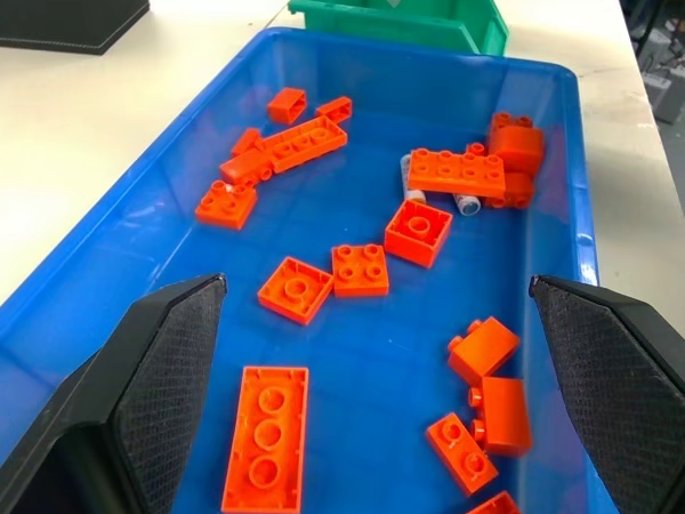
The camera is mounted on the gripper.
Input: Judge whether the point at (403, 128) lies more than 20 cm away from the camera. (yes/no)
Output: Yes.
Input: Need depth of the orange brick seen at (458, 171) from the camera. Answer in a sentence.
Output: I'd estimate 28.4 cm.
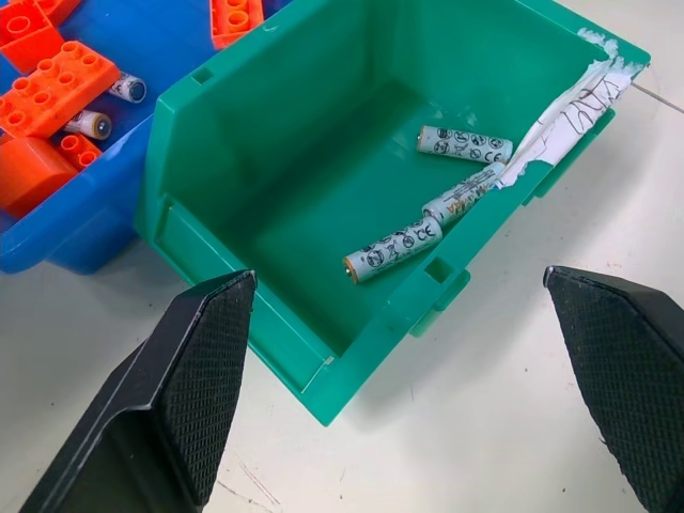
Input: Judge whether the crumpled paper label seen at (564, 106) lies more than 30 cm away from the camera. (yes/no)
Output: No.
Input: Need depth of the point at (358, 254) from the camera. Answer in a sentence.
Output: I'd estimate 20.3 cm.
